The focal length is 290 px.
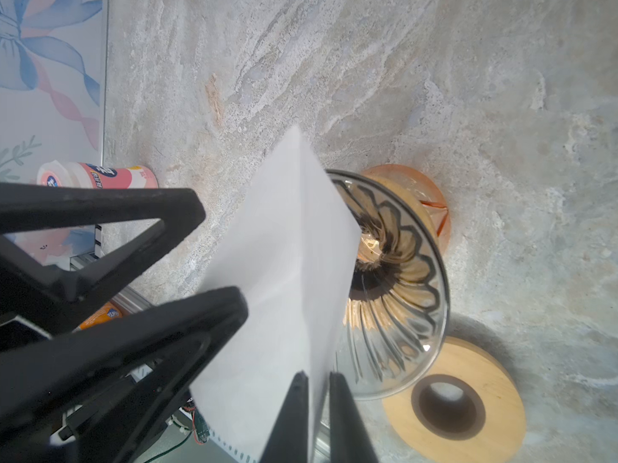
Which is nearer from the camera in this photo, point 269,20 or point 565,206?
point 565,206

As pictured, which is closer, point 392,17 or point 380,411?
point 392,17

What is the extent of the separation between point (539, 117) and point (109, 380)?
0.286 m

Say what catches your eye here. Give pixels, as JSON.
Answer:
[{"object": "smoked ribbed glass dripper", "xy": [400, 280]}]

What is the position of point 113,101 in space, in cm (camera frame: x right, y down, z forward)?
(-27.8, -17.5, 41.5)

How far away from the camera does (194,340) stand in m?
0.079

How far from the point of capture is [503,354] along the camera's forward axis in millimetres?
251

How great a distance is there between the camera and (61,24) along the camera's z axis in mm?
416

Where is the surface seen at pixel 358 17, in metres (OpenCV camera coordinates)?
(0.045, -0.181, 0.252)

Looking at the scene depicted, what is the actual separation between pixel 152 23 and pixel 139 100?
0.298 feet

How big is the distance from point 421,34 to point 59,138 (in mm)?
536

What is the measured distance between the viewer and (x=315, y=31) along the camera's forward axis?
0.890ft

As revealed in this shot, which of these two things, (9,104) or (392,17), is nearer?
(392,17)

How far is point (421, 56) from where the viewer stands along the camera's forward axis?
0.236 meters

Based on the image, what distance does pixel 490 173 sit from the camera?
23.0 centimetres

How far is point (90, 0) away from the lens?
0.434m

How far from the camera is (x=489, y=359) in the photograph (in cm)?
23.4

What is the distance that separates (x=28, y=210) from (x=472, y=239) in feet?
0.907
